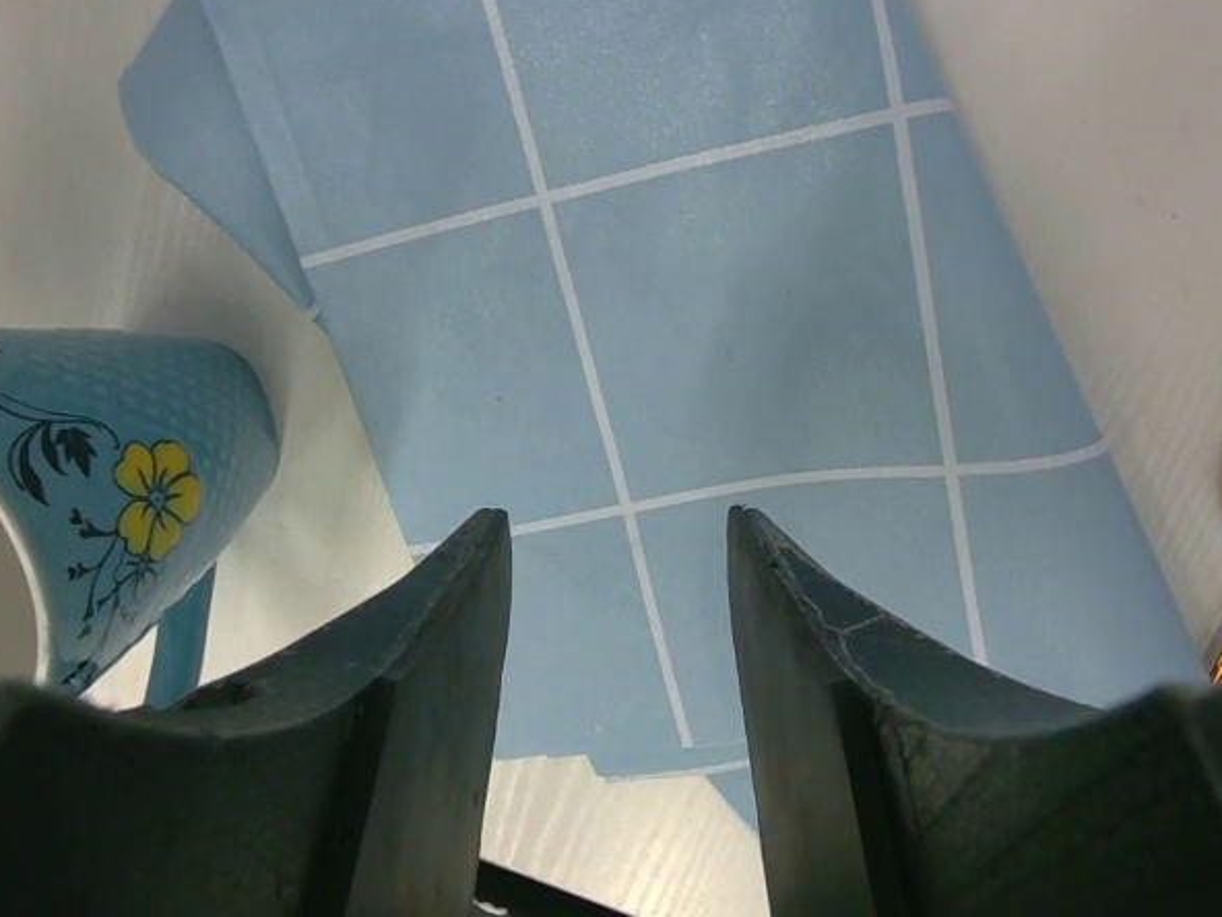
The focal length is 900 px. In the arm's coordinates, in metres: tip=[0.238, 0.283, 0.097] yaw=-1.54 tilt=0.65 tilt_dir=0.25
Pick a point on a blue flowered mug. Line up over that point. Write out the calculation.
Blue flowered mug: at (19, 473)
Where the gripper would land: (673, 404)
Error right in the picture ≈ -0.105 m
Error up in the picture ≈ 0.007 m (as if seen from straight overhead; perspective puts the point's pixel below the landing spot)
Picture right, in the arm's axes = (cos(yaw), sin(yaw)) = (cos(-1.54), sin(-1.54)) = (0.031, -1.000)
Picture up, in the arm's axes = (-sin(yaw), cos(yaw)) = (1.000, 0.031)
Move = error right * picture right + error up * picture up = -0.105 * (0.031, -1.000) + 0.007 * (1.000, 0.031) = (0.004, 0.105) m
New position = tip + move = (0.238, 0.283) + (0.004, 0.105) = (0.242, 0.388) m
Distance to move = sqrt(0.004^2 + 0.105^2) = 0.105 m
Lined up already (within 0.02 m)? 0.105 >= 0.02, so no
